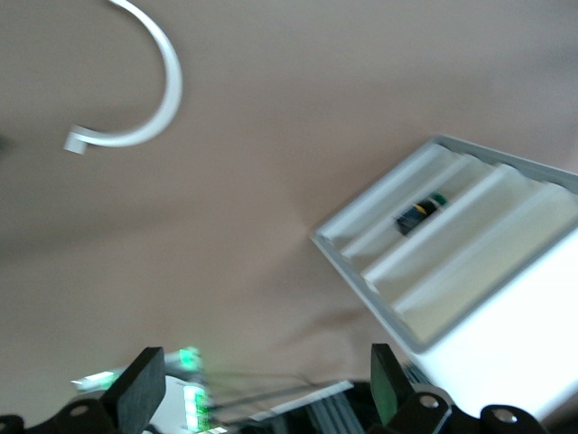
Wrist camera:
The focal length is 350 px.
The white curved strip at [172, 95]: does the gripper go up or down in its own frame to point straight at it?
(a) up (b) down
(a)
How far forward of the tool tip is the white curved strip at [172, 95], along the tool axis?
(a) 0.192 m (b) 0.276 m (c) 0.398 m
(b)
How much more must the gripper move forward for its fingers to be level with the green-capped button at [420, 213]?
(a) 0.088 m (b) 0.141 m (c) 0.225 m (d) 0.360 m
(d)
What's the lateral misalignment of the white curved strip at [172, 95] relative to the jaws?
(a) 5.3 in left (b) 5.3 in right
(a)
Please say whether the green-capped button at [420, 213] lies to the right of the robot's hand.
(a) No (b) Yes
(b)
